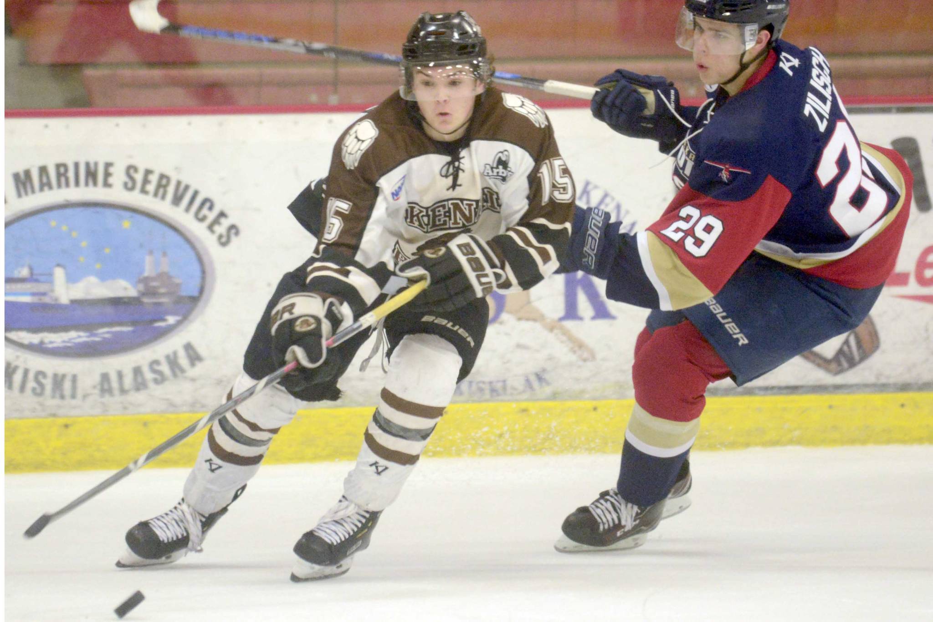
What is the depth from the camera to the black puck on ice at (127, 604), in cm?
1512.0
